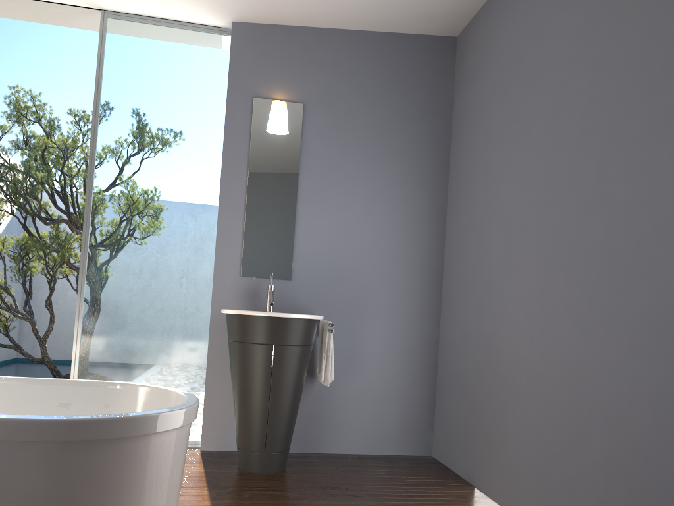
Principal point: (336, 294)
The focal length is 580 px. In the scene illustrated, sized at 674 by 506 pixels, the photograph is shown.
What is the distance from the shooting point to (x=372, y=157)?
168 inches

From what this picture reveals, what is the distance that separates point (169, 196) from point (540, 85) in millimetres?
2516

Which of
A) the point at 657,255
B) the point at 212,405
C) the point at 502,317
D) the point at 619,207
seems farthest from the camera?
the point at 212,405

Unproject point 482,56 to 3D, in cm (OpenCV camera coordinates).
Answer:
(97, -160, 391)

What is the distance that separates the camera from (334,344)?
4176 millimetres

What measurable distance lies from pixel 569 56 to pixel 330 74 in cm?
187

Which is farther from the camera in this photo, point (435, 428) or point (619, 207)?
point (435, 428)

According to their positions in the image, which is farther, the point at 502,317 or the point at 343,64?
the point at 343,64

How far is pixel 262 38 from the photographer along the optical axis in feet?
13.6

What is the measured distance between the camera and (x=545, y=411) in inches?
111

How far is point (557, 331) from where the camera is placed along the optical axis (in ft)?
9.07

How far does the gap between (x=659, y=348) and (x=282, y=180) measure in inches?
108

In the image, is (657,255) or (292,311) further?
(292,311)

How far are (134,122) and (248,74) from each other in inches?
34.2

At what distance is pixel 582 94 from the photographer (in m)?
2.71

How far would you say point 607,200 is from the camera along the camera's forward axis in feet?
8.08

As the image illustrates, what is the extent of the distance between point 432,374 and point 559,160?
194cm

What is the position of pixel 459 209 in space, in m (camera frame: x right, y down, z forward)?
(0.86, -0.61, 4.12)

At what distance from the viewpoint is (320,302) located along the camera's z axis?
4166 mm

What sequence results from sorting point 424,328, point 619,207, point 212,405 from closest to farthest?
point 619,207, point 212,405, point 424,328

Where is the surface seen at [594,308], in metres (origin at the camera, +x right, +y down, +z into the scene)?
(1.10, 0.06, 2.50)

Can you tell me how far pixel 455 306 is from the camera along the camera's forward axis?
4.05 m

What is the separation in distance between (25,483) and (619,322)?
2.16 meters
